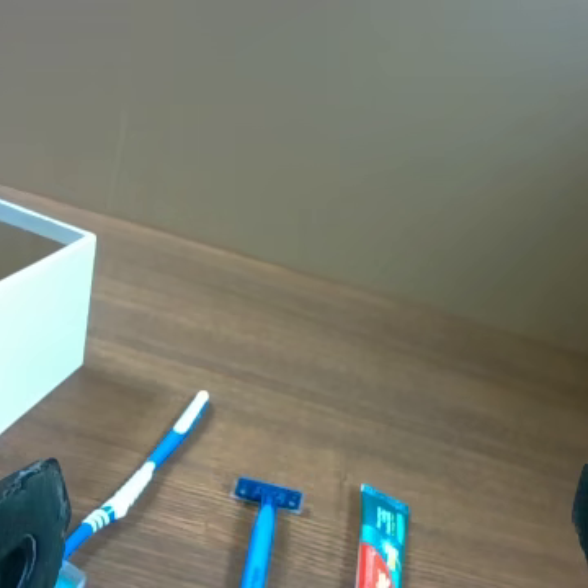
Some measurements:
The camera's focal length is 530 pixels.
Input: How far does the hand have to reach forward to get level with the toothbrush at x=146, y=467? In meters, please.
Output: 0.160 m forward.
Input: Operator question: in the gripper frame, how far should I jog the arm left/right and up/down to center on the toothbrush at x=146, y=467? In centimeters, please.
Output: It's 10.9 cm left and 14.5 cm down.
